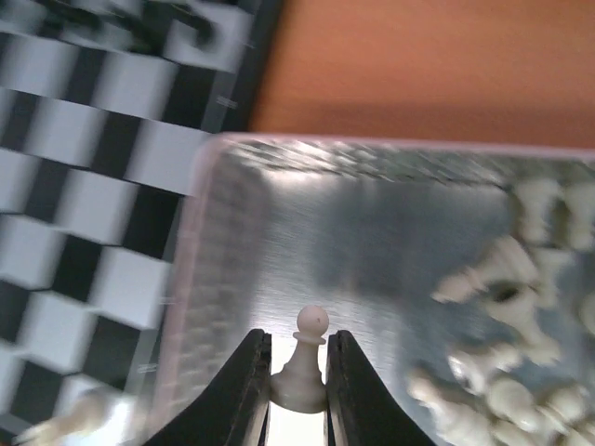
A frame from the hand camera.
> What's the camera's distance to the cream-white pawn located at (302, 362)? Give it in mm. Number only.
88
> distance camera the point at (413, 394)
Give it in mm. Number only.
151
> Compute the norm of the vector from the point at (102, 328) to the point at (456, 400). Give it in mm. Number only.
158
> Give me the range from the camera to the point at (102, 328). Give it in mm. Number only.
170
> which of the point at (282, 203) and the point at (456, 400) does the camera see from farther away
point at (282, 203)
